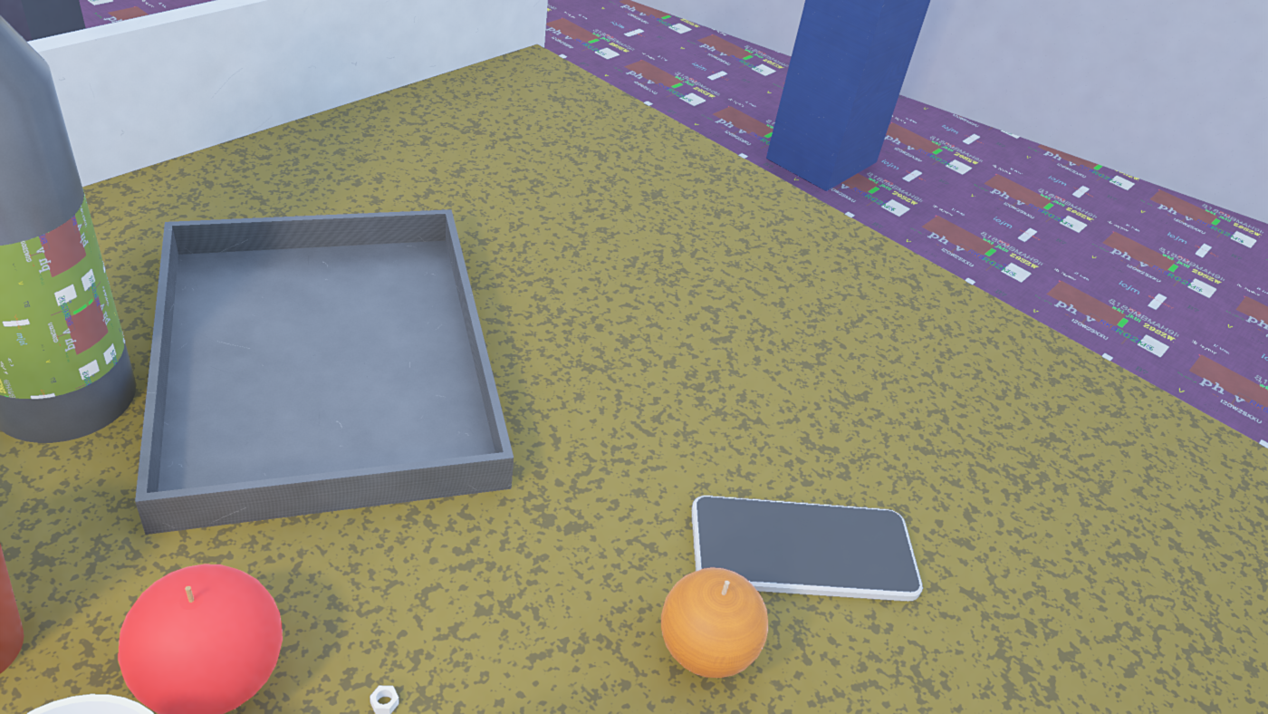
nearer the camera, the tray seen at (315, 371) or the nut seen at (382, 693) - The nut.
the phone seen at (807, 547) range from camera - 64.9 cm.
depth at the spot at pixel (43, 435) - 63.7 cm.
